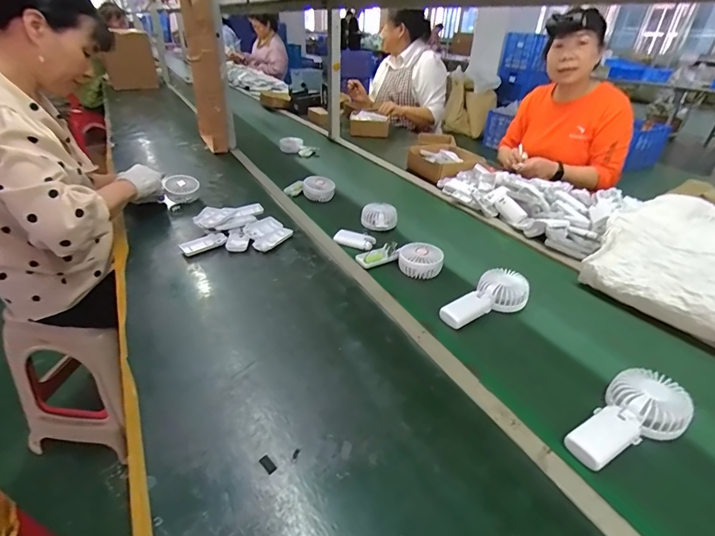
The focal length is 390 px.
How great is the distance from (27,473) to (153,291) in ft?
2.935

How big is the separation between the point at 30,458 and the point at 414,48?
2.200 m

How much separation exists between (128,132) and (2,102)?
932 millimetres

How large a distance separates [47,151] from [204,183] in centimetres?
40.3

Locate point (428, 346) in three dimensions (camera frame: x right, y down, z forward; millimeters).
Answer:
(112, 124, 617)

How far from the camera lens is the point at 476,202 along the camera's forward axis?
1.068m

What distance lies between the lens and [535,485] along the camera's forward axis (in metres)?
0.428

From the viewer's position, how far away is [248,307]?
2.263 feet

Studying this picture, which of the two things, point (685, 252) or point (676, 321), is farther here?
point (685, 252)

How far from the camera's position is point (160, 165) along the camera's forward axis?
1.362m

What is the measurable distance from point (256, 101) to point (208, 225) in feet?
5.708

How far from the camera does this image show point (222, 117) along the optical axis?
4.571 feet

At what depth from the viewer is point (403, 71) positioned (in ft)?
6.438

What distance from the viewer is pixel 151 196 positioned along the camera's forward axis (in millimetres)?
988

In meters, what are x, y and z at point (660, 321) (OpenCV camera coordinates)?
(0.525, 0.093, 0.676)

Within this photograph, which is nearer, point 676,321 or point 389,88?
point 676,321

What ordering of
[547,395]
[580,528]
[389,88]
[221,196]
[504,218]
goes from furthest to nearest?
[389,88] → [221,196] → [504,218] → [547,395] → [580,528]

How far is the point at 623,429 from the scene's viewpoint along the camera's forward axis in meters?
0.469

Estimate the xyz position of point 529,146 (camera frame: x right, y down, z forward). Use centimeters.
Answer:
(62.0, -43.9, 140.9)

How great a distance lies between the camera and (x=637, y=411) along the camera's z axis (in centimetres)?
48.5

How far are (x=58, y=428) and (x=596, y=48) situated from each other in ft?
6.211

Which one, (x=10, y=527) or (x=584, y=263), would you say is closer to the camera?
(x=10, y=527)

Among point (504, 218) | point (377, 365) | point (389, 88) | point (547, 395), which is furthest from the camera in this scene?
point (389, 88)
